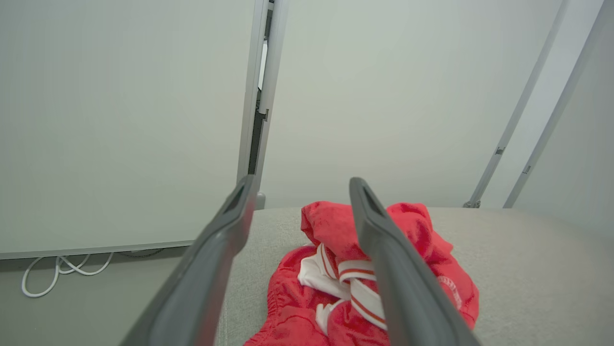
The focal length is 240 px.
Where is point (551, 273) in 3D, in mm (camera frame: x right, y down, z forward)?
(454, 188, 403)

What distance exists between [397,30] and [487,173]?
0.902 m

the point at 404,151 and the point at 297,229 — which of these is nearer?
the point at 297,229

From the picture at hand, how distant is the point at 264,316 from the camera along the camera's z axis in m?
0.256

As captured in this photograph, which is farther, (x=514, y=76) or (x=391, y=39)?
(x=514, y=76)

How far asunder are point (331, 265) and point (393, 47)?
0.684 m

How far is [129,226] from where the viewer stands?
2.054 feet

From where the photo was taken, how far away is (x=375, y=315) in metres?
0.187

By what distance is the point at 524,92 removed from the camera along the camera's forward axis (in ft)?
3.200

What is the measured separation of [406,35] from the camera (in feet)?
2.240

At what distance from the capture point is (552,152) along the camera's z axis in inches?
37.19

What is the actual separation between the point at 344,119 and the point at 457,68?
466 mm

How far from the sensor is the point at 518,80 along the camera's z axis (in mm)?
948

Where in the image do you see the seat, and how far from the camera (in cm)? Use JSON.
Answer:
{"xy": [527, 269], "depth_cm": 40.1}

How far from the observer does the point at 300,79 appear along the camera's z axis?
631 mm

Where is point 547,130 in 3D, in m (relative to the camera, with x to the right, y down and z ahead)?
(1.039, -0.175, 0.955)

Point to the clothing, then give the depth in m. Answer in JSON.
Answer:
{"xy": [288, 297], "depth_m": 0.231}

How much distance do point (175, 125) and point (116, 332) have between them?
0.500 metres

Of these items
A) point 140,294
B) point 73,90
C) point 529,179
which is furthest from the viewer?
point 529,179
